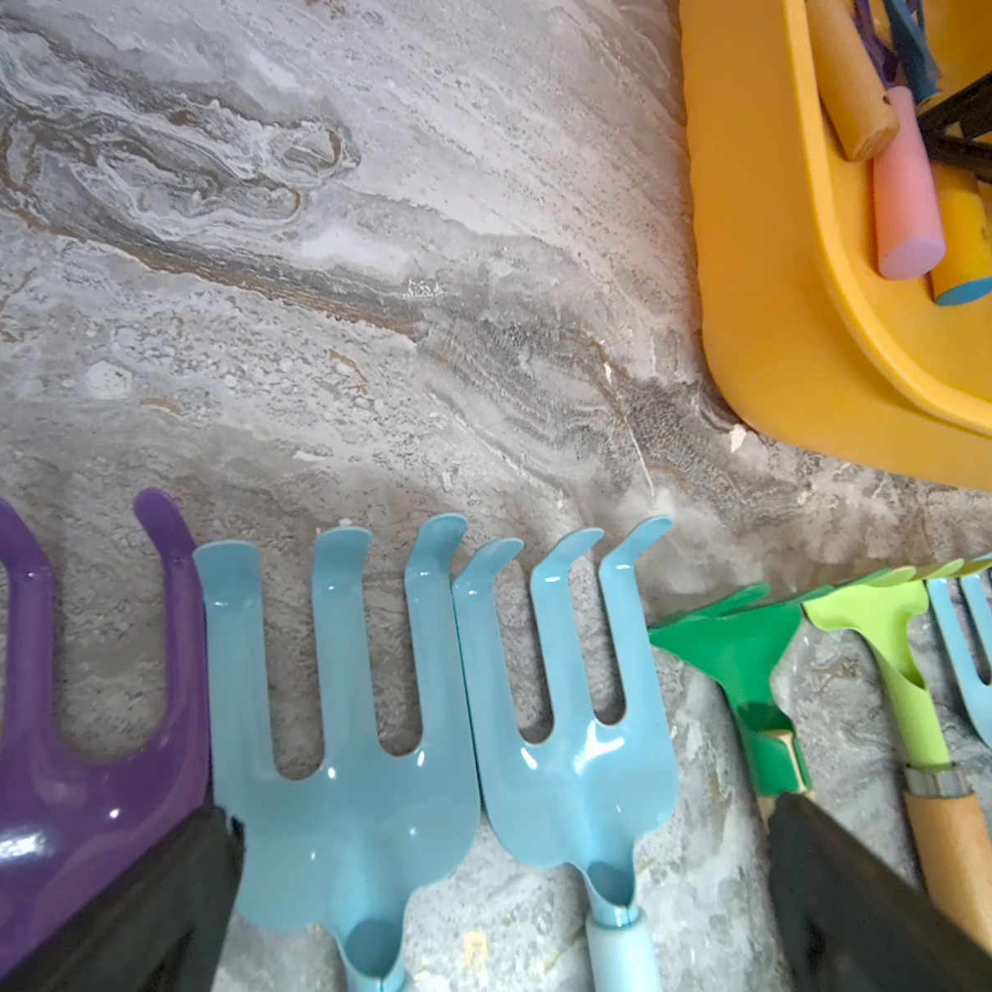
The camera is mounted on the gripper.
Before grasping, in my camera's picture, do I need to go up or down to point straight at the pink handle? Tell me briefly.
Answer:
Up, in the camera frame.
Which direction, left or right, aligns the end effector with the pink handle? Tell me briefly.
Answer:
For the pink handle, it's right.
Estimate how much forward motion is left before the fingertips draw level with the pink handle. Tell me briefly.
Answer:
The pink handle: 23.7cm.
